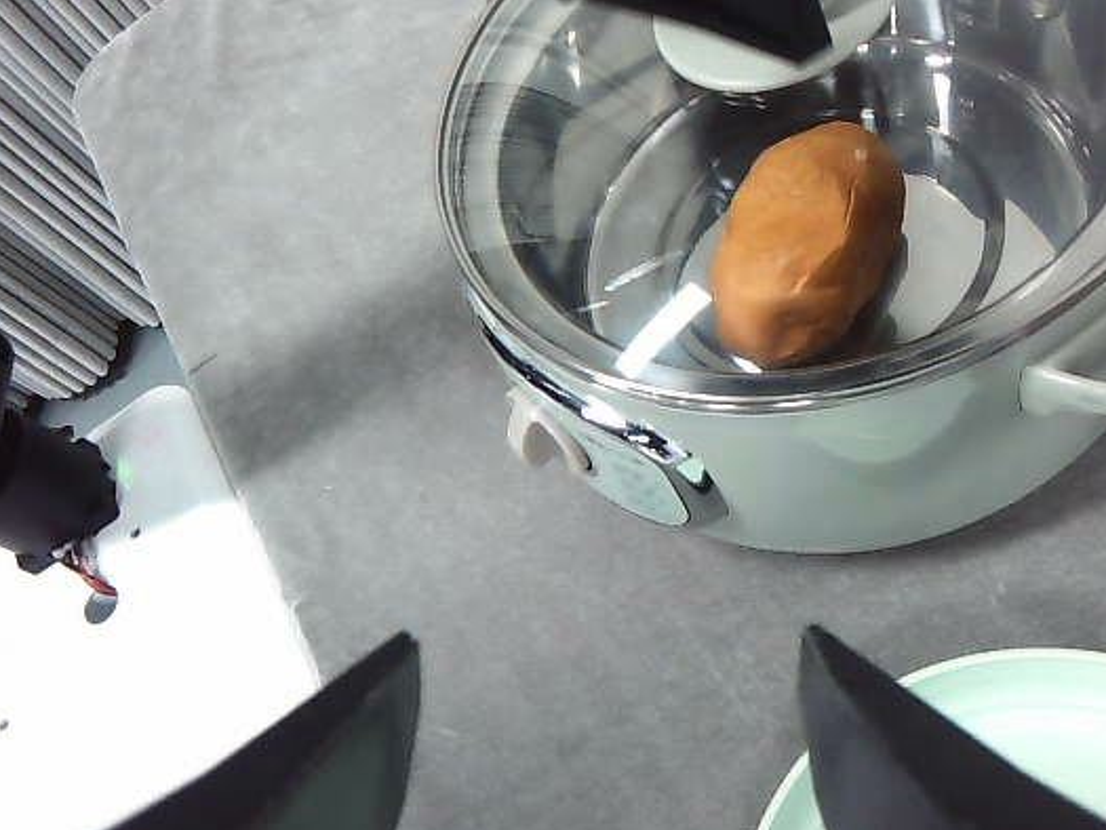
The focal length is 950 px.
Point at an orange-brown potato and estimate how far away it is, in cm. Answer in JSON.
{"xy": [810, 239], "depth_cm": 31.2}
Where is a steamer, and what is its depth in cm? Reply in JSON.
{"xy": [841, 437], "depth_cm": 26.4}
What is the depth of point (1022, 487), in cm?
31.6
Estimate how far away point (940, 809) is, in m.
0.083
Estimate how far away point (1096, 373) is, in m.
0.258
